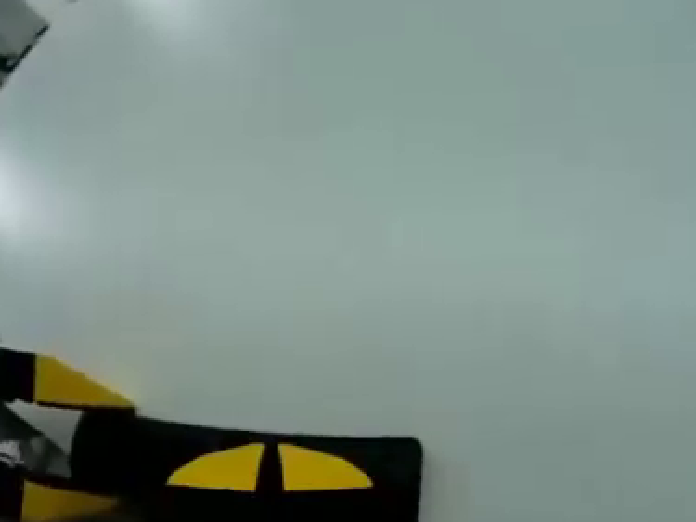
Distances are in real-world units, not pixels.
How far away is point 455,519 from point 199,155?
216 mm

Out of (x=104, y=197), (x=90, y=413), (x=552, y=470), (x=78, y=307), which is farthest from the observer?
(x=104, y=197)

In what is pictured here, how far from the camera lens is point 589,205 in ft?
0.470

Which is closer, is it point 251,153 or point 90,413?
point 90,413

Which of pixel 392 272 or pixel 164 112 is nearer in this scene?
pixel 392 272

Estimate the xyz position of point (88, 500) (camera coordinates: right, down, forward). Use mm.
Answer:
(-99, 100, 111)

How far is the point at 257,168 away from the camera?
19.1cm

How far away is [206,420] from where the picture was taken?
142 millimetres

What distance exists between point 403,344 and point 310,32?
21.1cm

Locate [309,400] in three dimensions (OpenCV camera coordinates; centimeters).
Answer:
(-1.3, 5.2, 13.8)

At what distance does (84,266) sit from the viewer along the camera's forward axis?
19.4 cm

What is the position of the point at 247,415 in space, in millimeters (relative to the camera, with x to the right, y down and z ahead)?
(-37, 60, 140)

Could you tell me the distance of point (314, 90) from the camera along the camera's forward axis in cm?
20.7

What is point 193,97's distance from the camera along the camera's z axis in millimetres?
235

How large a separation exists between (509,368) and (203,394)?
0.119m

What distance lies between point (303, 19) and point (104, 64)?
0.236 metres

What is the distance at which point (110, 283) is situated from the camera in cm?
18.4

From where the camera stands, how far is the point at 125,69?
29.1 cm

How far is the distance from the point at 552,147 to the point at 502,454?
128mm

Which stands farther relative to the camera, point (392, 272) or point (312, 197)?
point (312, 197)

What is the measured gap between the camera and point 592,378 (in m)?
0.118

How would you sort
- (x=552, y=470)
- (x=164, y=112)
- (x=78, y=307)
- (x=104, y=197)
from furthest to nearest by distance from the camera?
(x=164, y=112), (x=104, y=197), (x=78, y=307), (x=552, y=470)

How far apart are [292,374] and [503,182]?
0.117 meters
